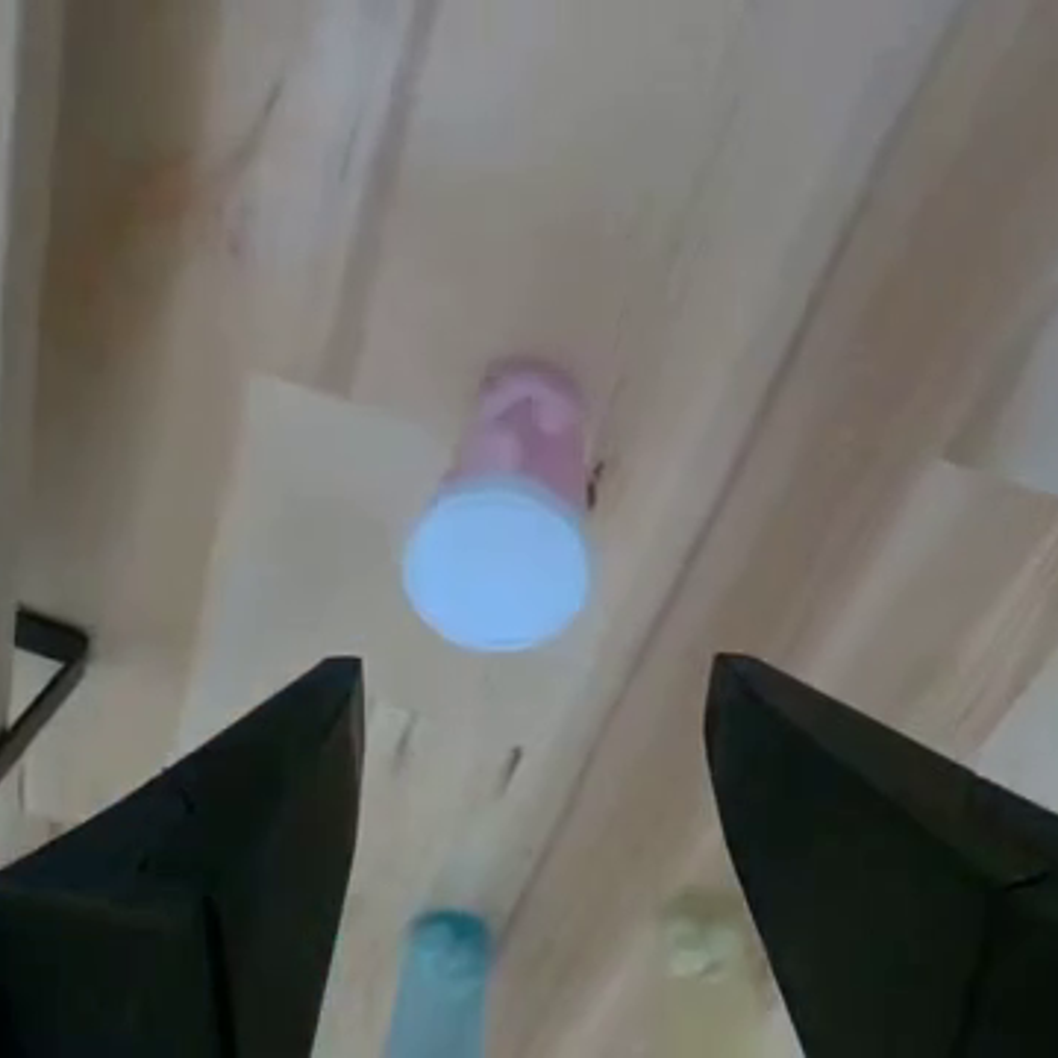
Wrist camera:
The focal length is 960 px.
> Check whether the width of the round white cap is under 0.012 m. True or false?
false
